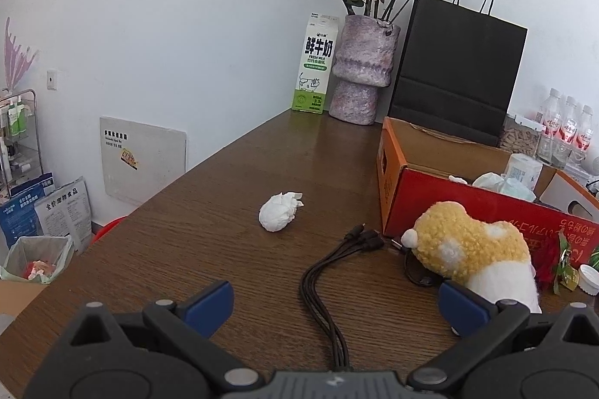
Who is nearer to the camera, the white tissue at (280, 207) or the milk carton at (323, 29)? the white tissue
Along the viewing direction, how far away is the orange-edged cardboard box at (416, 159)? around 48.8 centimeters
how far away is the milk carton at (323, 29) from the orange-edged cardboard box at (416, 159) around 37.7 centimeters
